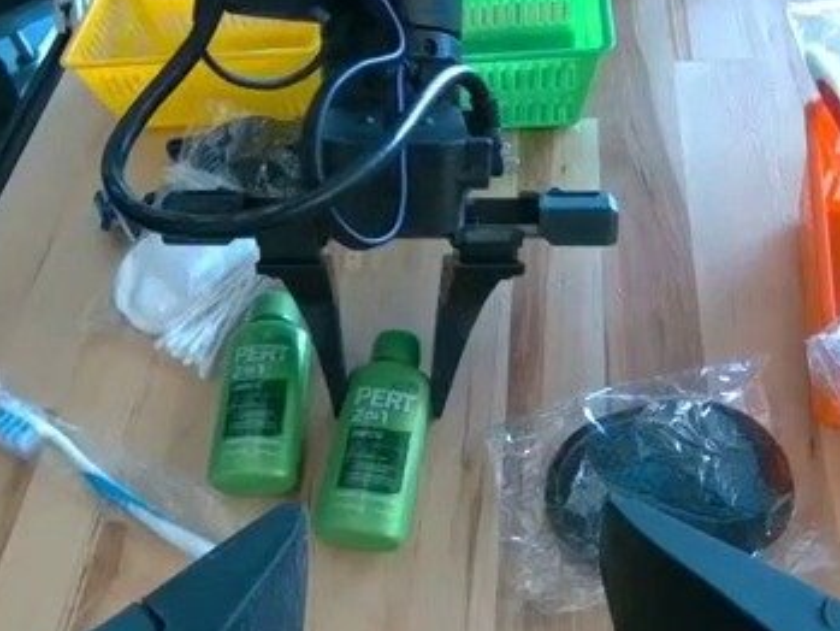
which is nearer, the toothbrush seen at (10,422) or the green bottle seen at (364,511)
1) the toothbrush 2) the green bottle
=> 2)
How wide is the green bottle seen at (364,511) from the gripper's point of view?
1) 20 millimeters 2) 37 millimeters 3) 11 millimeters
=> 2)
